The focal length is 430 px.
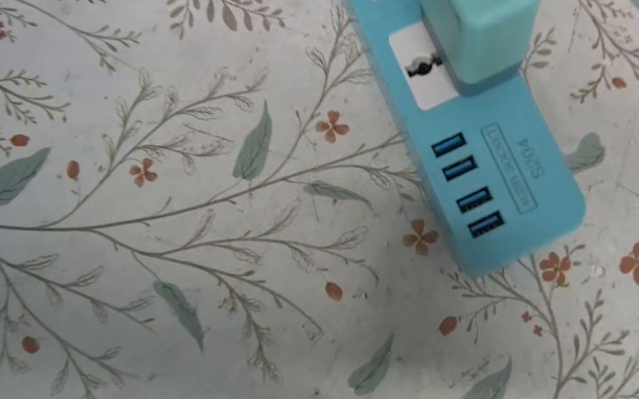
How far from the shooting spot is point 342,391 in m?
0.17

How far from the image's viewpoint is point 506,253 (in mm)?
142

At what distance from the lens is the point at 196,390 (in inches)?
7.51

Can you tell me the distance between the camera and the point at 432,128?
15.7 cm

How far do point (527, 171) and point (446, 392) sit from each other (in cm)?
8.8

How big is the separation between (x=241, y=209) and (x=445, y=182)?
94 mm

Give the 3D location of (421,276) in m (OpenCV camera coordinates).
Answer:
(0.043, 0.031, 0.175)

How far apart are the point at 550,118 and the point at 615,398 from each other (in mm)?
112

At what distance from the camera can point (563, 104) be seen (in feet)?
0.57

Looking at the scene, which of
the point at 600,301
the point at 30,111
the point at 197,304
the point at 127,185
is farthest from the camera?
the point at 30,111

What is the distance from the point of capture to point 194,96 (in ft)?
0.72

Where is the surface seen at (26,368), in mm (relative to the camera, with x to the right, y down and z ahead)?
(-117, 66, 212)

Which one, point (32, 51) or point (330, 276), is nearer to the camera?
point (330, 276)

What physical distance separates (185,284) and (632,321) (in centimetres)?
18.8

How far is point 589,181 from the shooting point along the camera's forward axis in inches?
6.45

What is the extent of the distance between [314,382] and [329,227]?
60 millimetres

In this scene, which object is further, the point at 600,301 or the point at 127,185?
the point at 127,185

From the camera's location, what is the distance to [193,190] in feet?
0.69

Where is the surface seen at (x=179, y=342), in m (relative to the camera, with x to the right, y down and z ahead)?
(-0.055, 0.056, 0.197)

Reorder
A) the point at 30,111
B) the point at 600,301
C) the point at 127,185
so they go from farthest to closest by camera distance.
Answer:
1. the point at 30,111
2. the point at 127,185
3. the point at 600,301

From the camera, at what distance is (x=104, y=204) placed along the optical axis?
8.65 inches

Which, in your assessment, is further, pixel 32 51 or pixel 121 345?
pixel 32 51

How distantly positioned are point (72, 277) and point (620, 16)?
27.2 centimetres
